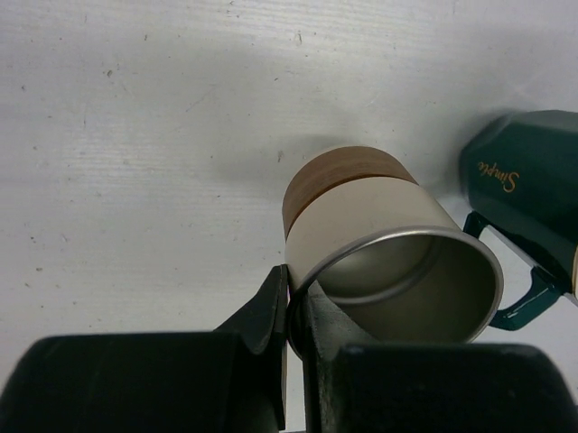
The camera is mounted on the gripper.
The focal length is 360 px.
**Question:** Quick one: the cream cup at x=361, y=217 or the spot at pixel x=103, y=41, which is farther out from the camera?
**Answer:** The spot at pixel x=103, y=41.

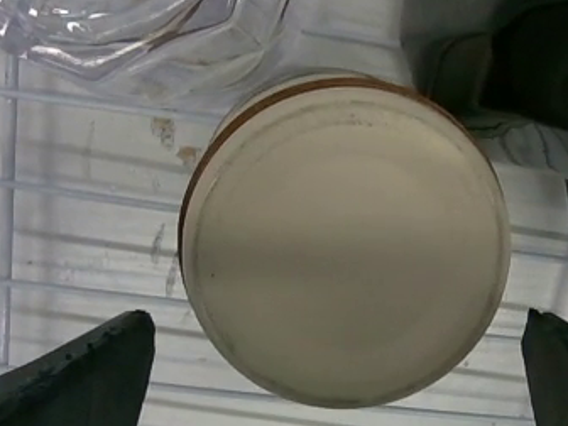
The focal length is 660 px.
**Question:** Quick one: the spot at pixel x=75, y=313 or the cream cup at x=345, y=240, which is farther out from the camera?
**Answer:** The spot at pixel x=75, y=313.

